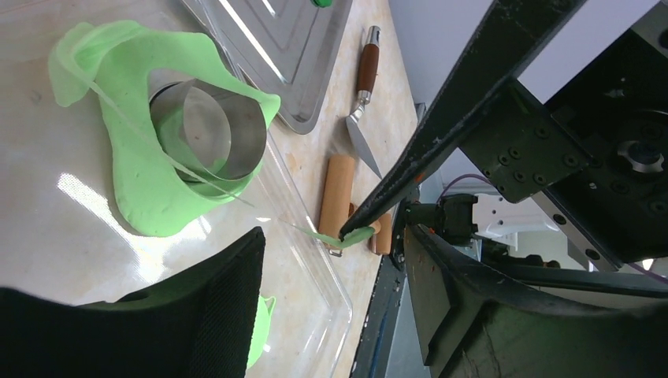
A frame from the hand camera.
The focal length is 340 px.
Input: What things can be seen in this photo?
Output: green dough-like material, metal ring, metal tray, wooden-handled spatula, wooden cylinder, clear plastic sheet or tray, black robot parts
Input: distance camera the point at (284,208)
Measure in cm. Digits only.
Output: 33
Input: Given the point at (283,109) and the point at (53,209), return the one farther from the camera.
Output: point at (283,109)
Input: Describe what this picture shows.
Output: A black robot arm pulls a thin strand of soft green material near a metal ring on a clear plastic surface, with a metal tray and wooden-handled tools nearby.
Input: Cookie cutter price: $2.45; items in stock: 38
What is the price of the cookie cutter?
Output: $2.45
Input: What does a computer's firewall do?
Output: It monitors network traffic and blocks connections that are not allowed.
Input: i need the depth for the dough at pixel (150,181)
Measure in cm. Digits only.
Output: 19
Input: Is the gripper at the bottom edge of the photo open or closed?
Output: open
